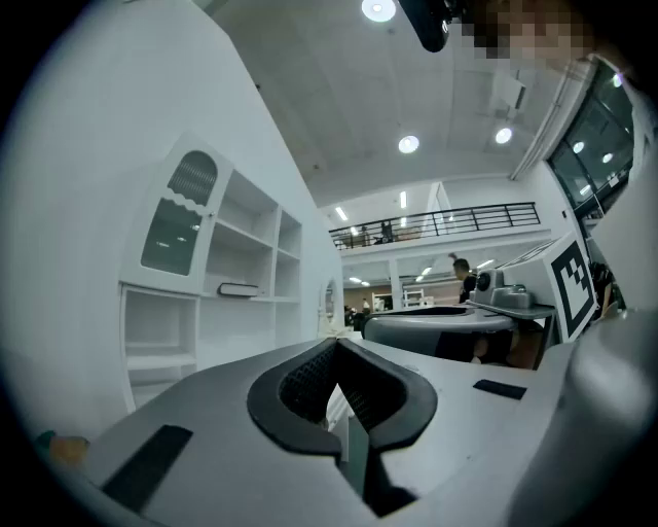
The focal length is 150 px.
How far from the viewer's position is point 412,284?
4549 mm

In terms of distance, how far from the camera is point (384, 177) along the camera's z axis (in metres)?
4.055

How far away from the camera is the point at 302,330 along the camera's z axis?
41.81 inches

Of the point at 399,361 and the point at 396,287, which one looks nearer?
the point at 399,361

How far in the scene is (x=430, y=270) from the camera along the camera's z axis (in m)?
4.713

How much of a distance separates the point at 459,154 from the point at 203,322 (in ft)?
19.497

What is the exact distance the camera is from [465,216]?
3301mm

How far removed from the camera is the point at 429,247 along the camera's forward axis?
3.613 m

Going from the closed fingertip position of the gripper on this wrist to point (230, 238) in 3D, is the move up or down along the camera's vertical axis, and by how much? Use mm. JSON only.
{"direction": "up", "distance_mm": 179}

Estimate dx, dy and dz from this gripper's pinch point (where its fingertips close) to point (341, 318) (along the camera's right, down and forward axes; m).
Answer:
(0.145, 0.862, 2.306)

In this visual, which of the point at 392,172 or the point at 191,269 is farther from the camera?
the point at 392,172

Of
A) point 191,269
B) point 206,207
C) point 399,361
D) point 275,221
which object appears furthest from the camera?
point 275,221

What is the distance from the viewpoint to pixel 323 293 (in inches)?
76.76

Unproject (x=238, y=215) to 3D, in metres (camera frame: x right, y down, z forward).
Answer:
(-0.631, -0.310, 0.925)

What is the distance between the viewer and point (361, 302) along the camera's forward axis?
5.738 m

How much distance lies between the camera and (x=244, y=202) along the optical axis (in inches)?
35.94

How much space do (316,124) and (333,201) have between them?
85.18 inches

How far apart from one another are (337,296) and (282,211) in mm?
1695

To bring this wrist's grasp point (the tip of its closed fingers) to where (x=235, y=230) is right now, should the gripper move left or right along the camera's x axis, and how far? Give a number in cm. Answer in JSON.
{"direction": "left", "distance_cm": 47.0}

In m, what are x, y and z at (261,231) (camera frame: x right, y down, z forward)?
(-0.480, -0.209, 0.991)

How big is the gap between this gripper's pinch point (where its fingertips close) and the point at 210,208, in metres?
0.728

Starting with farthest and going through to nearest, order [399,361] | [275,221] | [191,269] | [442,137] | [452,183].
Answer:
[452,183] → [442,137] → [275,221] → [191,269] → [399,361]

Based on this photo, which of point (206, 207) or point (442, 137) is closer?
point (206, 207)

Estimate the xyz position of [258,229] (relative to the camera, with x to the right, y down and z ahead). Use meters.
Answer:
(-0.514, -0.229, 1.011)

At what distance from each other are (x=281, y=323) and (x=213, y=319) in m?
0.511

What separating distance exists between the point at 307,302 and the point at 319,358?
1.609 m

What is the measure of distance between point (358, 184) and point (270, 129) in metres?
3.475
